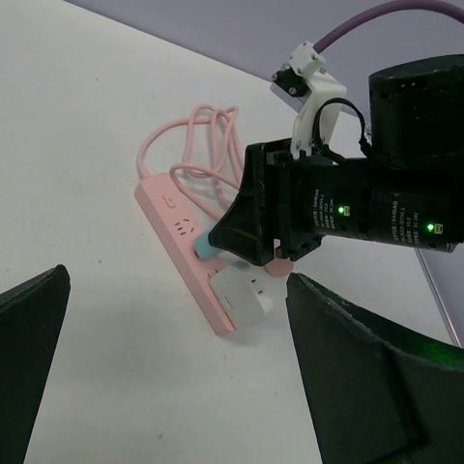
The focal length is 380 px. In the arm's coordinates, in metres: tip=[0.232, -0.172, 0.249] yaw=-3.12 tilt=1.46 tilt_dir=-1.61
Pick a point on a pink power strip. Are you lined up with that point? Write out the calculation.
Pink power strip: pixel (166, 208)
Spot straight below the gripper: (48, 382)
Offset right in the picture ~ 0.085 m
Offset up in the picture ~ 0.195 m
Picture right, in the arm's axes = (cos(yaw), sin(yaw)) = (cos(-3.12), sin(-3.12)) = (-1.000, -0.022)
Picture up, in the arm's axes = (-sin(yaw), cos(yaw)) = (0.022, -1.000)
Move = offset right * picture right + offset up * picture up = 0.085 * (-1.000, -0.022) + 0.195 * (0.022, -1.000) = (-0.081, -0.197) m
Goal = tip + move = (0.232, -0.172) + (-0.081, -0.197) = (0.151, -0.369) m
Distance to move = sqrt((-0.081)**2 + (-0.197)**2) = 0.213 m
Lined up (within 0.02 m)? 0.213 >= 0.02, so no
